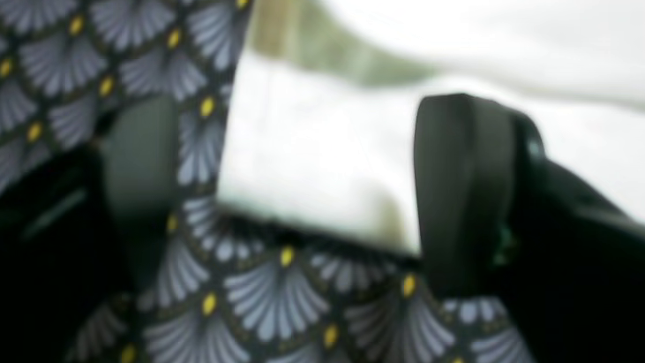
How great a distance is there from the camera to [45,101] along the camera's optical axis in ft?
0.53

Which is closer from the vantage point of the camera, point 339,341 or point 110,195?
point 110,195

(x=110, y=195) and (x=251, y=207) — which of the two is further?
(x=251, y=207)

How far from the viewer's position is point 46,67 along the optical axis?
162mm

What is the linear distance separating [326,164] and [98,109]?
0.08 m

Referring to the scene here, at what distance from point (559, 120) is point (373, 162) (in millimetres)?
61

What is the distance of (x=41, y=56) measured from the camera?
0.535 feet

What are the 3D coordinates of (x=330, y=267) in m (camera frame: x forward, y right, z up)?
(0.150, 0.002, -0.026)

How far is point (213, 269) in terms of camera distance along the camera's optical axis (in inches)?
5.91

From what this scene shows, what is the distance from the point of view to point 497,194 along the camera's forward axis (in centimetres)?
8.0

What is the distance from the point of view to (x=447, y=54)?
15.9cm

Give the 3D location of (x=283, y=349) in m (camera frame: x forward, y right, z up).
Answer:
(0.146, -0.012, -0.050)

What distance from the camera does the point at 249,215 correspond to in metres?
0.15

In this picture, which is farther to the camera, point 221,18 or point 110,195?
point 221,18

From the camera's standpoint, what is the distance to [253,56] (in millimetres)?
161

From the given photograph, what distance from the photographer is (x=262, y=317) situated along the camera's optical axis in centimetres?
14.8

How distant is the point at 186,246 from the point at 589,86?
139 millimetres

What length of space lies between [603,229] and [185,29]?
14.2cm

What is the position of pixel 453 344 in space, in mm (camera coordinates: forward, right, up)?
(146, 38, -48)

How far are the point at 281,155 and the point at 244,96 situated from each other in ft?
0.08
